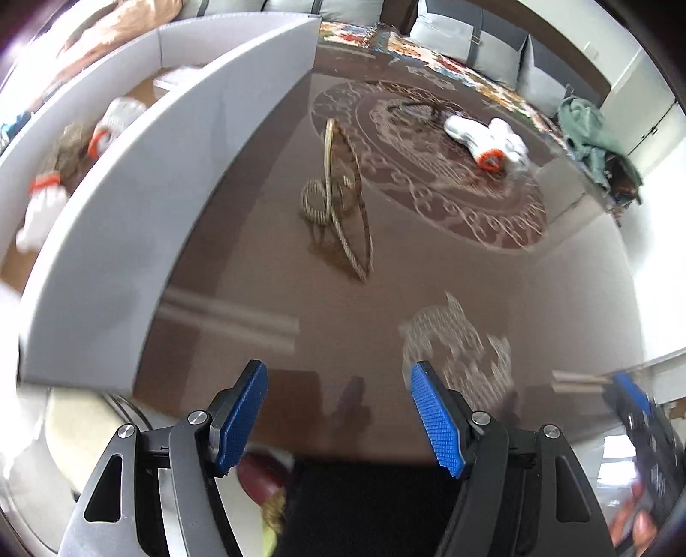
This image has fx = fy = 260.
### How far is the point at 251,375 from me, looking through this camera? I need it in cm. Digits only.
10.2

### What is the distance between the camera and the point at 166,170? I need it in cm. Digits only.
12.0

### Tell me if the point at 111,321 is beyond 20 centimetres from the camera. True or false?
false

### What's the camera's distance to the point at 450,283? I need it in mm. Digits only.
207

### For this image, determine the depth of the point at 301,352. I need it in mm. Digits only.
168

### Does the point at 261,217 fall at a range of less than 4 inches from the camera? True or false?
false

